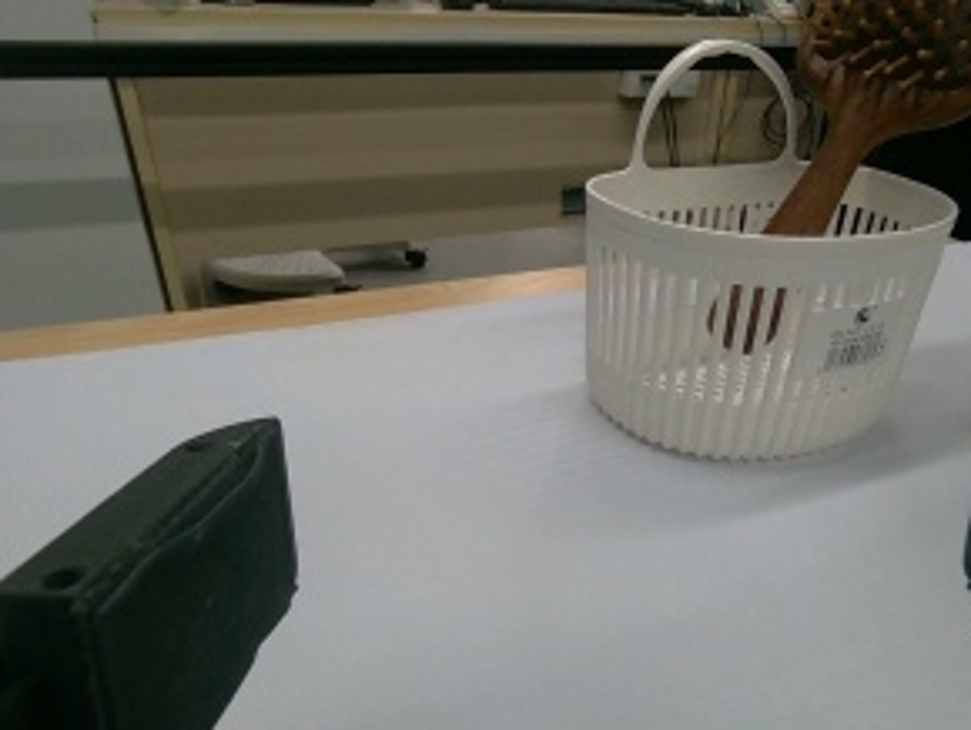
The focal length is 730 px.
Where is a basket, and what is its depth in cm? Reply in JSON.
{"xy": [748, 326], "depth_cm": 27.5}
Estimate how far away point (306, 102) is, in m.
1.283
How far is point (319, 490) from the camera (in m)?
0.286
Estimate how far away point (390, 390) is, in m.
0.357
